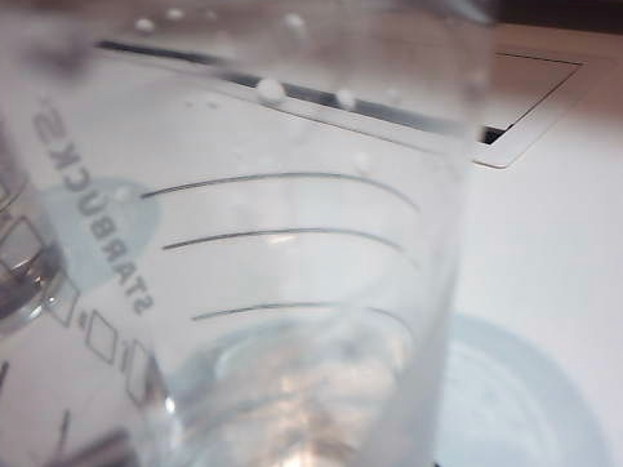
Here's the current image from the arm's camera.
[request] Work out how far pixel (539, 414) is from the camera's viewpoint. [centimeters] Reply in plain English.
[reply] Relative to the camera, pixel (539, 414) sits at a depth of 15.1 cm.
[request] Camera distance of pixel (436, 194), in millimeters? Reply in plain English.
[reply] Relative to the camera, pixel (436, 194) sits at a depth of 240 mm.
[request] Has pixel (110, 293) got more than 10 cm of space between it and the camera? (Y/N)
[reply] Y.
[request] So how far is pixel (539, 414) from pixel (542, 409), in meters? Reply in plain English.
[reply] The distance separating pixel (539, 414) and pixel (542, 409) is roughly 0.002 m.
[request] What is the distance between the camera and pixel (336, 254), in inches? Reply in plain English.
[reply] The camera sees pixel (336, 254) at a depth of 8.7 in.
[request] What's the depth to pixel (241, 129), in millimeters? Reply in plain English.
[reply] Relative to the camera, pixel (241, 129) sits at a depth of 312 mm.
